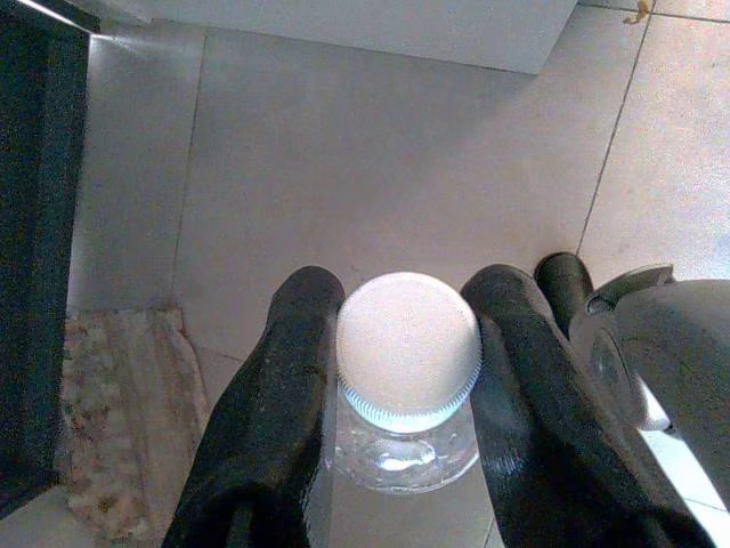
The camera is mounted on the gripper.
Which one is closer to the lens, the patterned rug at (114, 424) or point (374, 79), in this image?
Point (374, 79).
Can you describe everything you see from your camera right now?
Two dark gripper fingers are holding a clear container with a white, ridged cap. Below is a floor of large pale tiles, with a mottled beige and brown mat at the left beside something dark. A white object stands at the top, and a rounded grey object is at the right.
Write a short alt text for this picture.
A robot gripper holds a clear container with a white cap above a tiled floor.
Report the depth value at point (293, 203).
Approximately 67.9 centimetres.
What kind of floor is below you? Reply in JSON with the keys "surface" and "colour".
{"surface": "large tiles", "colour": "pale grey"}
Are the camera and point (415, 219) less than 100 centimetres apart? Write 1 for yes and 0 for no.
1
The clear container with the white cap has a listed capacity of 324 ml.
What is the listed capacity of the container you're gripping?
324 ml
